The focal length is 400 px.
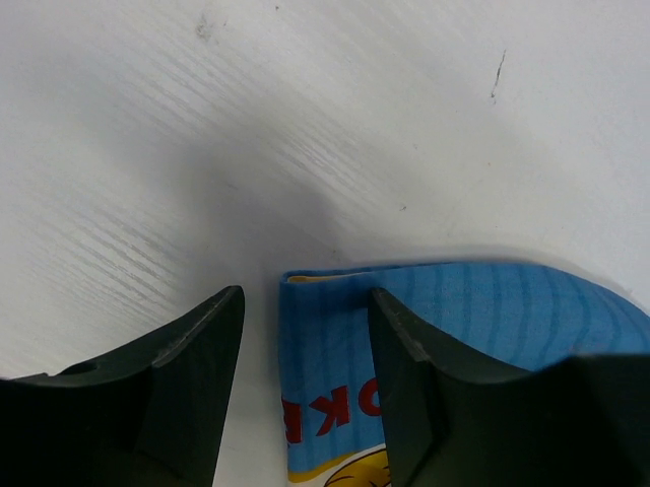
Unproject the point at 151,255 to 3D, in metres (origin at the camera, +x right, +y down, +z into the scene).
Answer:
(-0.061, 0.002, 0.143)

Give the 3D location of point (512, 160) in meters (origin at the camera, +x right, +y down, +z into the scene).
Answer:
(0.079, -0.037, 0.163)

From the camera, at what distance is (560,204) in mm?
173

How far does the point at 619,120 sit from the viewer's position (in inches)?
6.66

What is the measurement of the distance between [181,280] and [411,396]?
0.098 meters

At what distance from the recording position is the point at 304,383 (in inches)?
6.23

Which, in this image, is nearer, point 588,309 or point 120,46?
point 120,46

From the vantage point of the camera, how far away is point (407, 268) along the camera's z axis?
162mm

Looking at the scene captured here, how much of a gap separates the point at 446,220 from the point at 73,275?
5.63 inches

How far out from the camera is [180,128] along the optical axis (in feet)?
0.446

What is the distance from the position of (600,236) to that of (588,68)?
7.4 cm

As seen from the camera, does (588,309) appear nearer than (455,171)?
No

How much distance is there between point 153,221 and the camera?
0.461ft

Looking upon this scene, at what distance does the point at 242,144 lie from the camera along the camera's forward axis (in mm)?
140

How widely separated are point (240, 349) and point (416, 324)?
0.082m

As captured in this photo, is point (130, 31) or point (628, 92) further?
point (628, 92)

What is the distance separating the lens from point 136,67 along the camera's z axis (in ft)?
0.424

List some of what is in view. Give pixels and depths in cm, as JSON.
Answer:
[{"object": "placemat", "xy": [335, 345], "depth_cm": 15.9}]
